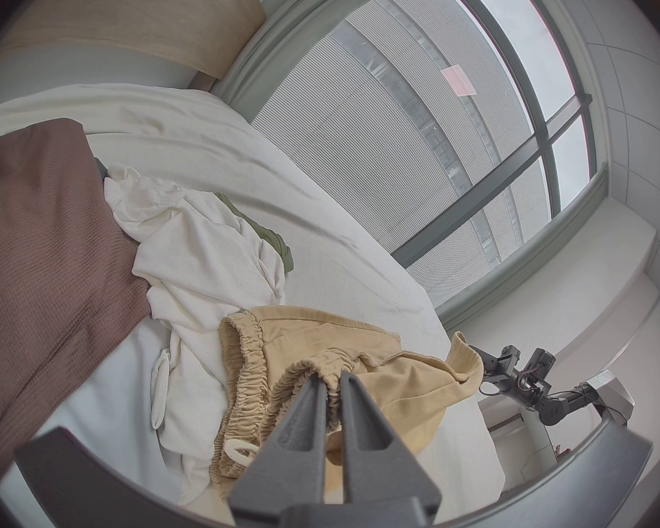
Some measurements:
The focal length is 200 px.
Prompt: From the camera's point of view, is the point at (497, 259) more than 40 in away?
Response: Yep

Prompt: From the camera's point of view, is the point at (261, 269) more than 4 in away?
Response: Yep

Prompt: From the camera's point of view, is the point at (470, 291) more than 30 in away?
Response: Yep

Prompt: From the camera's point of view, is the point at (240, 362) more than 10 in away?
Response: Nope

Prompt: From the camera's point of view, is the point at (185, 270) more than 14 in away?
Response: Nope

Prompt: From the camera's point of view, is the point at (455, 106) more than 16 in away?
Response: Yep

